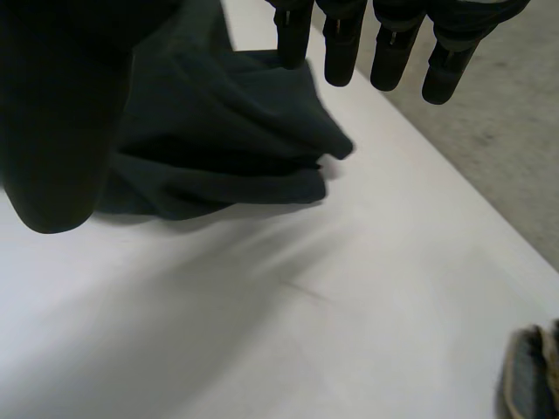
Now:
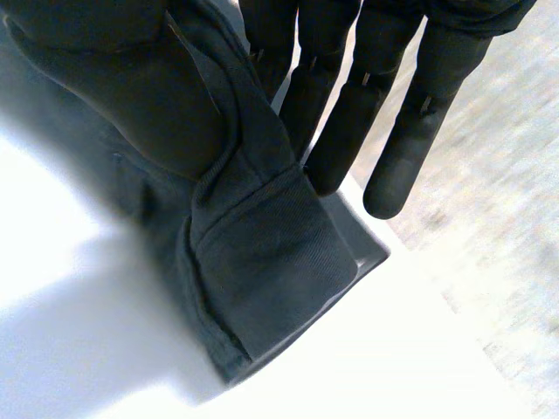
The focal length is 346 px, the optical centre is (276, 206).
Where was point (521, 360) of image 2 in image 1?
out of view
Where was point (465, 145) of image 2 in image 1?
[507, 66]
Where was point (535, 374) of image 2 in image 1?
out of view
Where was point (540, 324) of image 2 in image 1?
out of view
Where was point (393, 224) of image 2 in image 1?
[447, 147]
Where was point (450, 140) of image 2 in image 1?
[492, 65]
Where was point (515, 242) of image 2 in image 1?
out of view
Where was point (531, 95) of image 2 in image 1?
out of view
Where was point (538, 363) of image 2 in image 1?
out of view
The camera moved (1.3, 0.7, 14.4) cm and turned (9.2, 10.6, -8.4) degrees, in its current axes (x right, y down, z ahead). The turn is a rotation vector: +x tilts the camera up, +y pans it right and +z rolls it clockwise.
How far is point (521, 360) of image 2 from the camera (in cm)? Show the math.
In image 1: out of view, so can't triangulate
Depth ≈ 49.6 cm
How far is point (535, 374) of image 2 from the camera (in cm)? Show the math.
In image 1: out of view, so can't triangulate
Depth ≈ 48.9 cm
